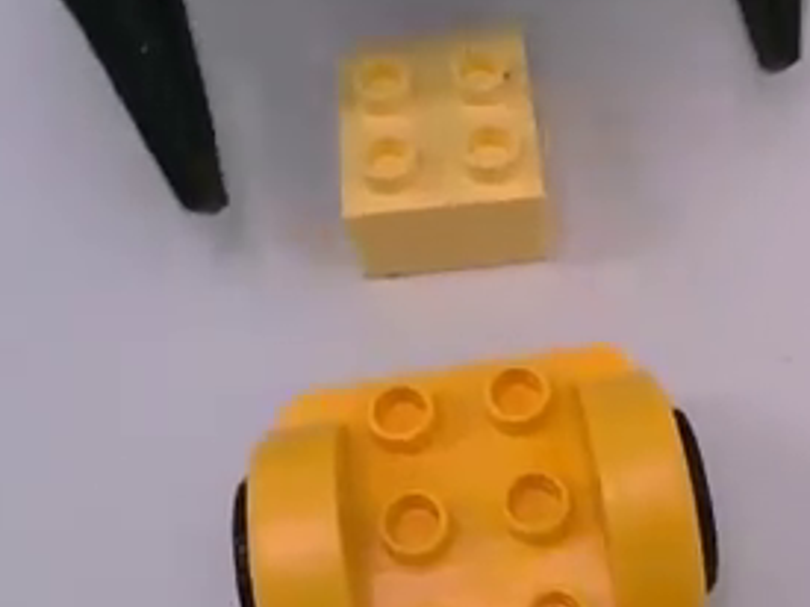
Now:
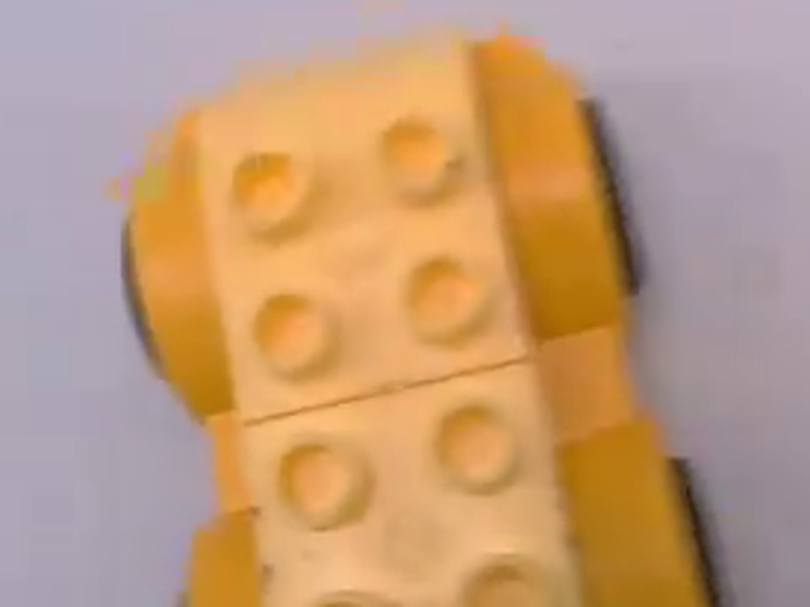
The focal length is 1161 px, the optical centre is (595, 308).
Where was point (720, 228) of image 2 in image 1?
[783, 533]
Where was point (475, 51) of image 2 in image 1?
[575, 359]
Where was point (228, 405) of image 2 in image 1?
out of view
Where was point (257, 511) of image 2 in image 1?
out of view
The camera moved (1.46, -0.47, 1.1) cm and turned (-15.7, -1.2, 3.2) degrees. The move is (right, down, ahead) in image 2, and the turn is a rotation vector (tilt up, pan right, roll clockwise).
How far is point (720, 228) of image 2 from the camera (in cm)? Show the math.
Same point in image 1: (783, 533)
Lens distortion: small
Corrected for the turn = (783, 533) rotated by (15.7, 1.2, -3.2) degrees = (809, 201)
Disparity in x = 809 - 720 = 89 px
Pixels from centre = 809 - 595 = 214 px
Depth = (focal length · move right - pixels from centre · move ahead) / disparity = (1161 · 1.46 - 214 · 1.1) / 89 = (1695.06 - 235.4) / 89 = 1459.66 / 89 = 16.4 cm
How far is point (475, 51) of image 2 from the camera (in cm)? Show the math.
Same point in image 1: (575, 359)
Lens distortion: small
Corrected for the turn = (575, 359) rotated by (15.7, 1.2, -3.2) degrees = (593, 37)
Disparity in x = 593 - 475 = 118 px
Pixels from centre = 593 - 595 = -2 px
Depth = (focal length · move right - pixels from centre · move ahead) / disparity = (1161 · 1.46 - (-2) · 1.1) / 118 = (1695.06 - (-2.2)) / 118 = 1697.26 / 118 = 14.4 cm
